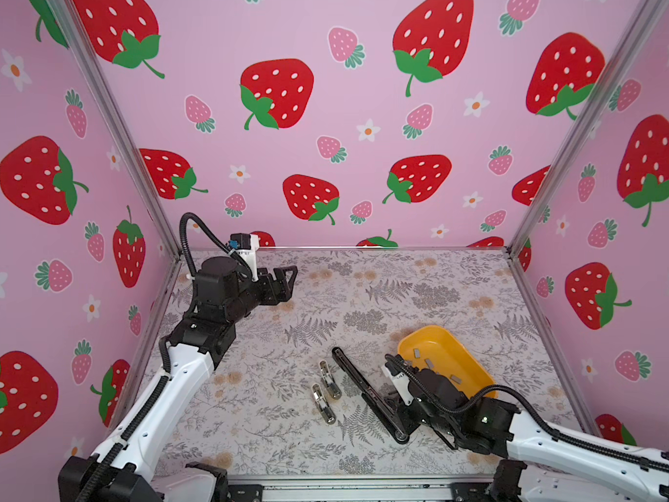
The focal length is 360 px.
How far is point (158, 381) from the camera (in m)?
0.48
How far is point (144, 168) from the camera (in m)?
1.02
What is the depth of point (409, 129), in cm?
95.3
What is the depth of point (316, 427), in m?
0.86
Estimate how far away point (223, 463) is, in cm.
81.1
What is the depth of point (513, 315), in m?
1.07
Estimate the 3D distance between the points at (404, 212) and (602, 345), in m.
0.64
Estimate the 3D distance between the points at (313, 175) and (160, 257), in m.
0.58
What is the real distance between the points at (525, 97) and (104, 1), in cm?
98.1
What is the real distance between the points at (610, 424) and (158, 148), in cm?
135.5
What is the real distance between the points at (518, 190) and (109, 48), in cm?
115.3
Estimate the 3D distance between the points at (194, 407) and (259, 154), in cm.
69.8
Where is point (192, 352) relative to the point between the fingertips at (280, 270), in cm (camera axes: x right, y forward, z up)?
-9.8, -24.9, -13.0
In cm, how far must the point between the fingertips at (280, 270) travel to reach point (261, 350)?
32.0
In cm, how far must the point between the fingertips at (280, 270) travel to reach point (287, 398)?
34.7
